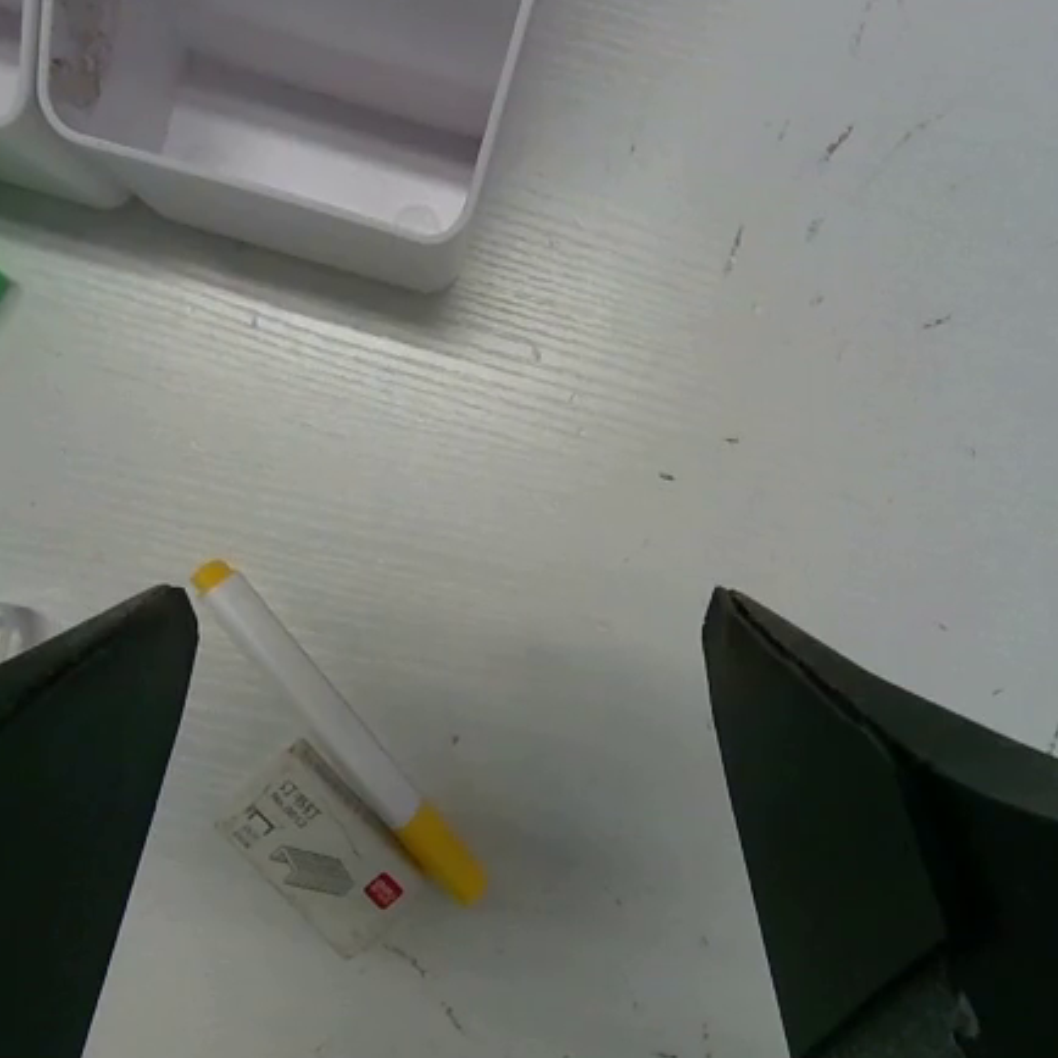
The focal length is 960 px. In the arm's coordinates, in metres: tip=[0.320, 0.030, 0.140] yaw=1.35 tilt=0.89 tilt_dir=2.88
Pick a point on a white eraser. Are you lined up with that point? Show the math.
White eraser: at (303, 861)
Where the gripper would land if lowered vertically: (449, 562)
Offset right in the image ≈ -0.040 m
Offset up in the image ≈ -0.083 m
Image right, in the arm's axes = (cos(yaw), sin(yaw)) = (cos(1.35), sin(1.35)) = (0.219, 0.976)
Image up, in the arm's axes = (-sin(yaw), cos(yaw)) = (-0.976, 0.219)
Move = offset right * image right + offset up * image up = -0.040 * (0.219, 0.976) + (-0.083) * (-0.976, 0.219) = (0.072, -0.057) m
Target = tip + move = (0.320, 0.030) + (0.072, -0.057) = (0.392, -0.027) m
Distance to move = sqrt(0.072^2 + (-0.057)^2) = 0.092 m
Lined up (within 0.02 m)? 0.092 >= 0.02, so no
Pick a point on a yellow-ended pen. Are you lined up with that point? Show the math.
Yellow-ended pen: at (318, 725)
Where the gripper would land if lowered vertically: (449, 562)
Offset right in the image ≈ -0.038 m
Offset up in the image ≈ -0.047 m
Image right, in the arm's axes = (cos(yaw), sin(yaw)) = (cos(1.35), sin(1.35)) = (0.219, 0.976)
Image up, in the arm's axes = (-sin(yaw), cos(yaw)) = (-0.976, 0.219)
Move = offset right * image right + offset up * image up = -0.038 * (0.219, 0.976) + (-0.047) * (-0.976, 0.219) = (0.038, -0.047) m
Target = tip + move = (0.320, 0.030) + (0.038, -0.047) = (0.358, -0.017) m
Distance to move = sqrt(0.038^2 + (-0.047)^2) = 0.060 m
Lined up (within 0.02 m)? 0.060 >= 0.02, so no
